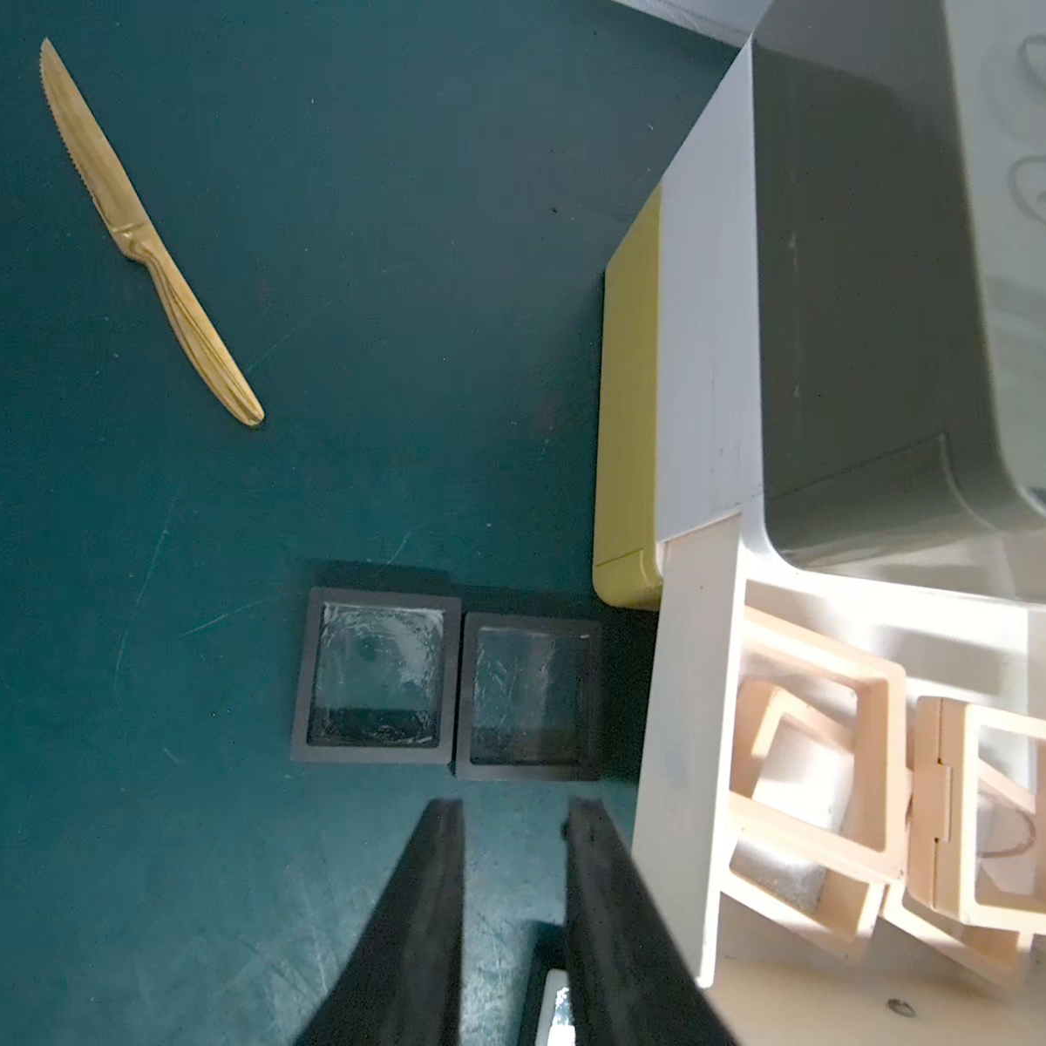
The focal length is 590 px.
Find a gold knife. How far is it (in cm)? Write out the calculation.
Position in the image: (100, 168)
Opposite edges: (41, 70), (246, 425)
Size in the image = sqrt((246 - 41)**2 + (425 - 70)**2) = 410 px
Actual size ~ 20.6 cm
Distance = focal length * actual size / size in the image = 590 * 20.6 / 410 = 29.6 cm
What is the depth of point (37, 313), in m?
0.272
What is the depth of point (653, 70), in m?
0.395
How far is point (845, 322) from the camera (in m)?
0.156
